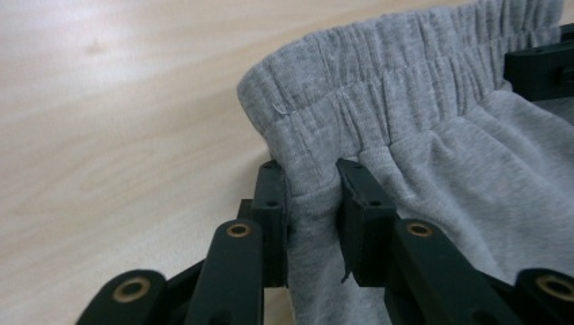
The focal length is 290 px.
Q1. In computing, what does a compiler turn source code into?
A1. Machine code or another lower-level code

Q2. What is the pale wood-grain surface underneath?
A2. The grey fabric garment

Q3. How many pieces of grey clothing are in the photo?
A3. There is one piece of grey clothing.

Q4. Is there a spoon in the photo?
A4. No, there is no spoon in view.

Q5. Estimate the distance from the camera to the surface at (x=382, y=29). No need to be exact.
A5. approximately 99 millimetres

